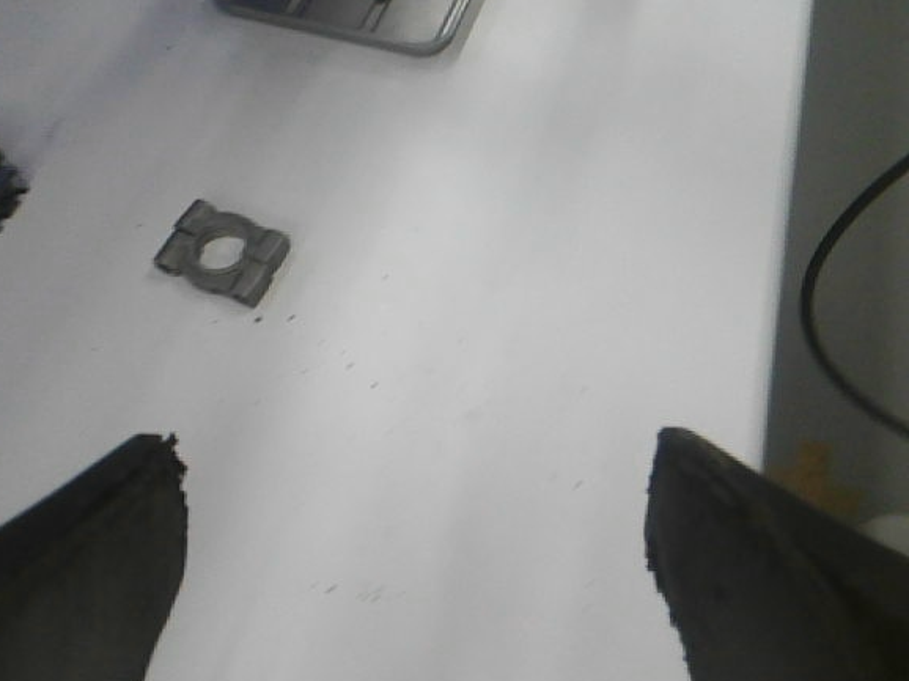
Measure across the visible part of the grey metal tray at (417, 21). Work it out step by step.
Real size: about 13.9 cm
Edge pixels: (222, 8), (466, 8)
Size in pixels = 466 - 222 = 244 px
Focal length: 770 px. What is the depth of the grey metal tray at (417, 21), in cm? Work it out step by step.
Depth = focal length * real size / size in pixels = 770 * 13.9 / 244 = 43.9 cm
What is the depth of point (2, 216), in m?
0.376
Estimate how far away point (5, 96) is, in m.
0.424
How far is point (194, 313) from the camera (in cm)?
34.9
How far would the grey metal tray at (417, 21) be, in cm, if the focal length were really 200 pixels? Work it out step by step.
Depth = focal length * real size / size in pixels = 200 * 13.9 / 244 = 11.4 cm
